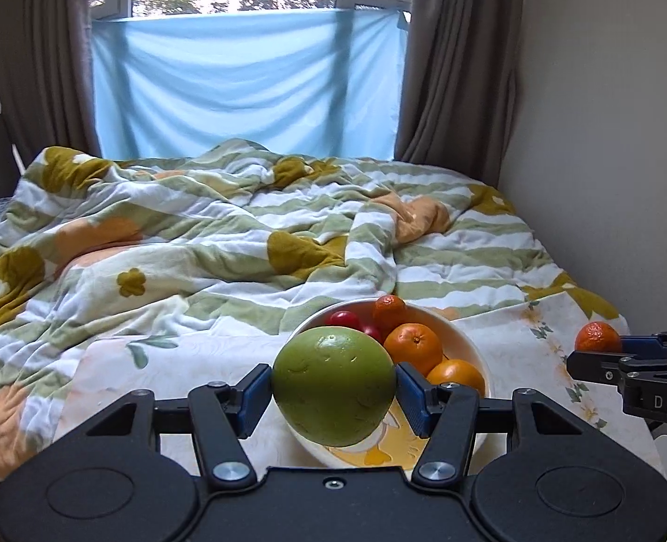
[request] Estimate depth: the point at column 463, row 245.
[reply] Approximately 86.3 cm
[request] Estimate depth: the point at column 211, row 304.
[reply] Approximately 64.3 cm
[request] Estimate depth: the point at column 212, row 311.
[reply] Approximately 62.5 cm
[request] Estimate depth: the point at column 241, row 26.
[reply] Approximately 108.2 cm
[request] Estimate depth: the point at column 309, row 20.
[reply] Approximately 110.9 cm
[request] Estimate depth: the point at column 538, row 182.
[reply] Approximately 106.3 cm
